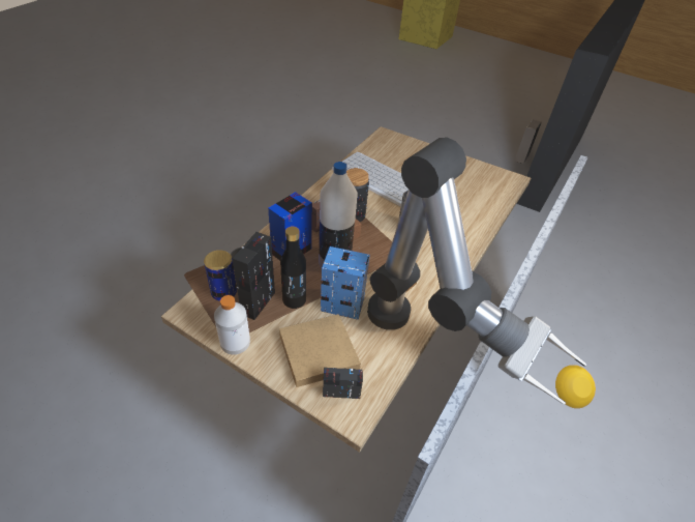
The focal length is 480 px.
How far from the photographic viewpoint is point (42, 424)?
5.134ft

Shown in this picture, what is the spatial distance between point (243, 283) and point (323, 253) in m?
0.25

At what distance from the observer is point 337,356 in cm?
106.2

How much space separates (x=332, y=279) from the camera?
3.578ft

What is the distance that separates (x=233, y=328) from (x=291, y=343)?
0.461 ft

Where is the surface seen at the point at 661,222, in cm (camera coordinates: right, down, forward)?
(155.8, -19.3, 252.2)

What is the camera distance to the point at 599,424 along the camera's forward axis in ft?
5.65

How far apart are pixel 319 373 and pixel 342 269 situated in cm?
23.1

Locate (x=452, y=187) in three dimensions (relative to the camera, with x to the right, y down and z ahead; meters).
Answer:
(0.180, -0.126, 0.845)

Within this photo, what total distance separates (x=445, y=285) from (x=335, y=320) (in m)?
0.34

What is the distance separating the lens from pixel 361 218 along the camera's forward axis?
1410 mm

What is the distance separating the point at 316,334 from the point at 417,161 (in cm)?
47.5

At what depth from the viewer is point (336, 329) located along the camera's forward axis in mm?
1113

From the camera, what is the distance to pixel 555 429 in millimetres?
1695

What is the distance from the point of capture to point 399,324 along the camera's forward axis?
1147mm

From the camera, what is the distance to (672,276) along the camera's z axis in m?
2.26

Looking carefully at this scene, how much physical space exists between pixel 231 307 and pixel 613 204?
7.602 ft

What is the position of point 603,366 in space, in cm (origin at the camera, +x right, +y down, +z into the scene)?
(96.1, 39.6, 189.1)

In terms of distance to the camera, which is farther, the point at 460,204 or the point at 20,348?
the point at 20,348
